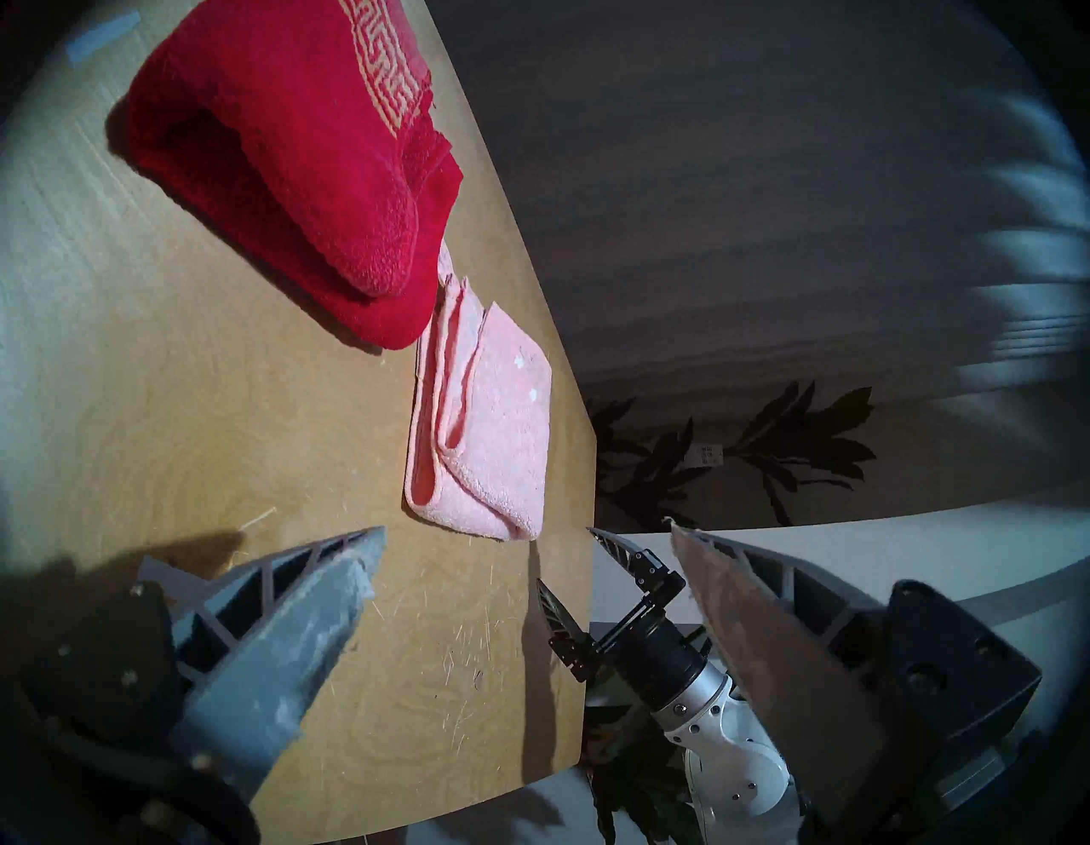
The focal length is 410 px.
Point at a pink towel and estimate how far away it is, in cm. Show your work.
Location: (495, 437)
Edge pixels: (469, 533), (495, 303)
Size in pixels = sqrt((495 - 469)**2 + (533 - 303)**2) = 231 px
Real size ~ 20.1 cm
Distance from the camera = focal length * real size / size in pixels = 410 * 20.1 / 231 = 35.7 cm
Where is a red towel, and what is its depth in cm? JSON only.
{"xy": [294, 146], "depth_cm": 12.6}
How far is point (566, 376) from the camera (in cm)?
70.0
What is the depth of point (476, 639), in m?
0.328
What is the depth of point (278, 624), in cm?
6.6
